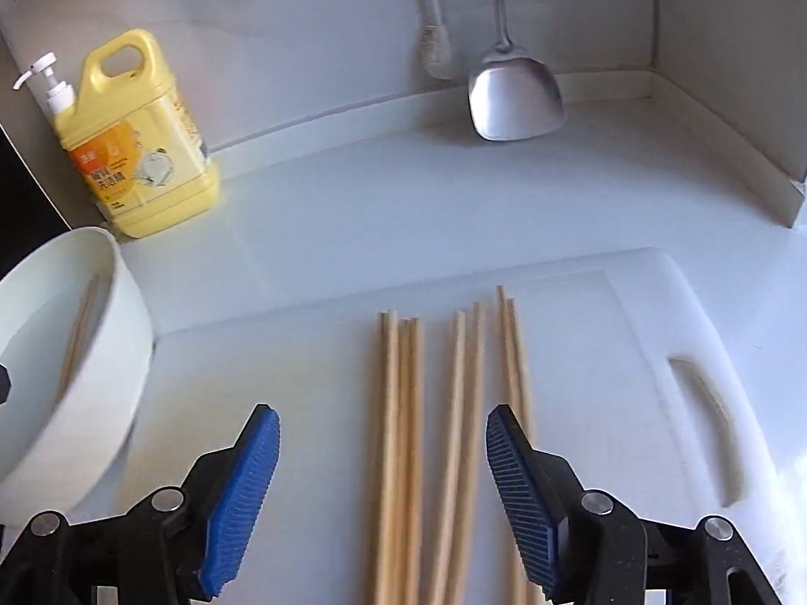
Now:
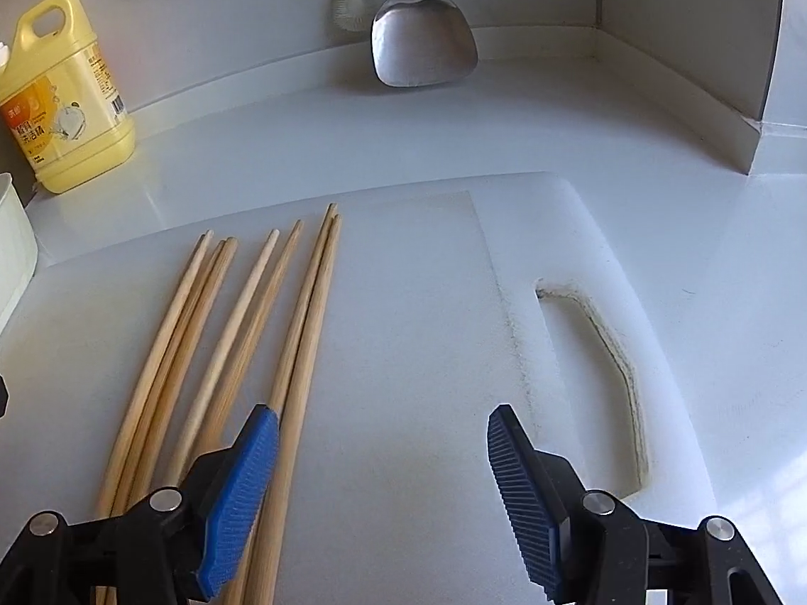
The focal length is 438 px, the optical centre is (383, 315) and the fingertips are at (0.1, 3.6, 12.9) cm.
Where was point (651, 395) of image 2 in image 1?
[744, 438]
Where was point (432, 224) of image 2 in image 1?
[585, 304]
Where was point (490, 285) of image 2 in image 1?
[639, 358]
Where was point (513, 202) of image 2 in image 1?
[638, 279]
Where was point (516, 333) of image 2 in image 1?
[664, 398]
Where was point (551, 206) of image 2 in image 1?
[664, 282]
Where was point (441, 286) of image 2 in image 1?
[607, 362]
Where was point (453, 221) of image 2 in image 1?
[598, 300]
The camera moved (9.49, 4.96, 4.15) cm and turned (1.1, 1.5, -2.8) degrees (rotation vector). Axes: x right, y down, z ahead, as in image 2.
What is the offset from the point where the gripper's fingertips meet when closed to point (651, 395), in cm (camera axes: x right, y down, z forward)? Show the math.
Same point in image 1: (744, 438)
Lens distortion: too large to triangulate
Depth by eye ≈ 13.9 cm
Right of the camera ≈ 10.0 cm
Down from the camera ≈ 3.0 cm
Offset = (right, down, depth) - fingertips = (10.0, 3.0, 13.9) - (0.1, 3.6, 12.9) = (9.9, -0.6, 1.0) cm
If I closed now, would that point be between the fingertips? no
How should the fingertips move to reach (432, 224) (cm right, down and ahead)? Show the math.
Same point in image 1: (585, 304)
Lens distortion: too large to triangulate
Depth by eye ≈ 21.6 cm
Right of the camera = (x - centre x) * depth / focal length = (432 - 383) * 21.6 / 438 = 2.4 cm
Down from the camera = (y - centre y) * depth / focal length = (224 - 315) * 21.6 / 438 = -4.5 cm
Offset = (right, down, depth) - fingertips = (2.4, -4.5, 21.6) - (0.1, 3.6, 12.9) = (2.3, -8.1, 8.7) cm
If I closed now, would that point be between the fingertips? no
